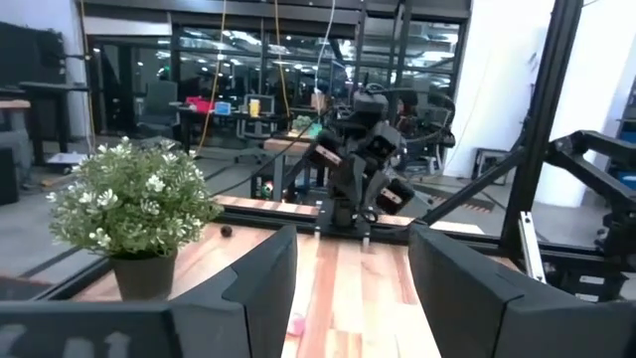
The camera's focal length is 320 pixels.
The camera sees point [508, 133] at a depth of 453.4 centimetres.
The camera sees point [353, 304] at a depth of 51.6 centimetres.
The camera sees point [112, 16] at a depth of 441.6 centimetres.
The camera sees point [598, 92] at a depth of 389.6 centimetres.
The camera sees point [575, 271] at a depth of 73.8 centimetres.
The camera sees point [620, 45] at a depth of 375.3 centimetres.
